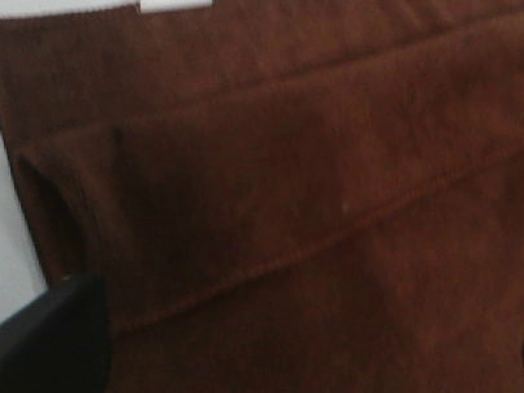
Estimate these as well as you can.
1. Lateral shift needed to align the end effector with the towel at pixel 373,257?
0.021 m right
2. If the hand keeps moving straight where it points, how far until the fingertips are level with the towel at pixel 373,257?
0.100 m
